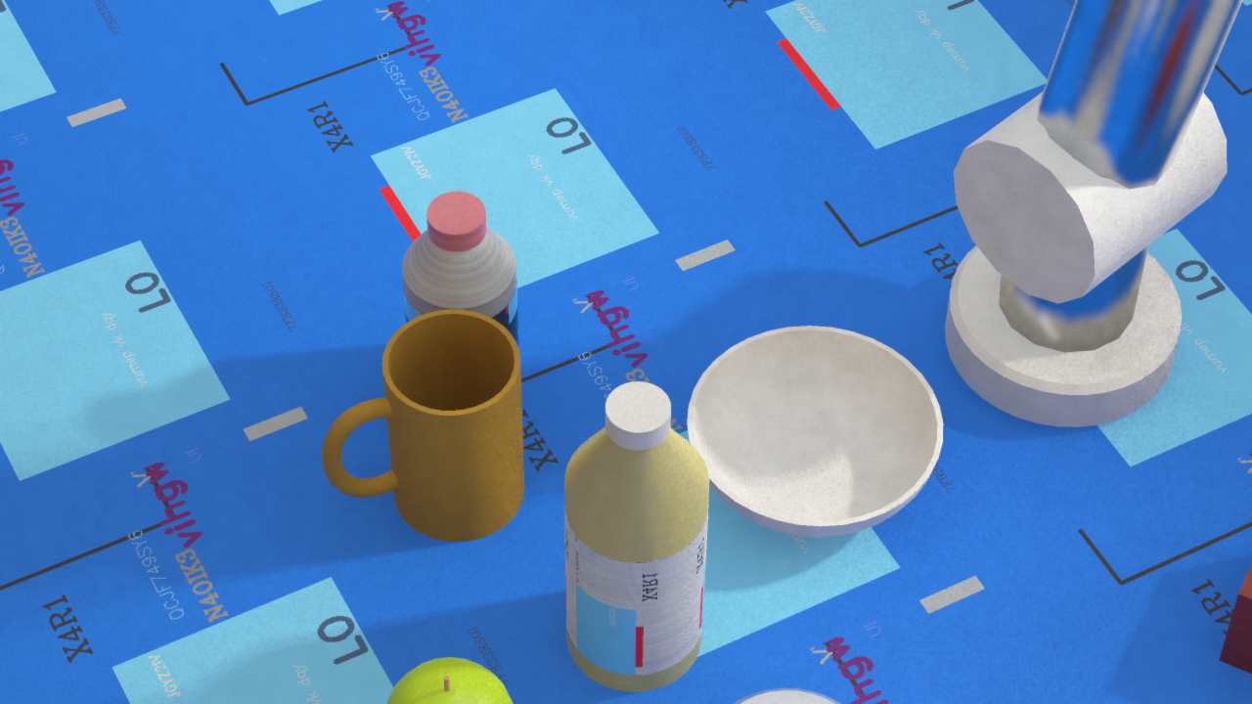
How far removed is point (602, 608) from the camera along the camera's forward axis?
4.630 ft

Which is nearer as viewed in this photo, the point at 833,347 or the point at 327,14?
the point at 833,347

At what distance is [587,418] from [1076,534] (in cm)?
26.5

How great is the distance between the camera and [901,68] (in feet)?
5.718

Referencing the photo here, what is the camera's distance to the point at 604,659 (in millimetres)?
1443

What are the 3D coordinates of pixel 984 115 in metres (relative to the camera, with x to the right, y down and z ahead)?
(0.210, -0.138, 1.718)

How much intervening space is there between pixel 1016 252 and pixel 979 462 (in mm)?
123

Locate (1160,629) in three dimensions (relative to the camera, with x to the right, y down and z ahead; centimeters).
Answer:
(27.0, 14.0, 148.6)

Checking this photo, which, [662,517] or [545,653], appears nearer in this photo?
[662,517]

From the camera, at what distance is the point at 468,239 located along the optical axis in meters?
1.482

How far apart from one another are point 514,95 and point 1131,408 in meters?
0.412

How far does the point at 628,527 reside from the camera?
136.0 centimetres

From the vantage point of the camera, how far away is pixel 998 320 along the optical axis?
61.86 inches

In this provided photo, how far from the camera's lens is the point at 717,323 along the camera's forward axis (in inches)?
63.57

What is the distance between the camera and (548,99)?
5.658ft

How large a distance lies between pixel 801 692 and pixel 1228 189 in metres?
0.451

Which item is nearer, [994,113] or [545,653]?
[545,653]
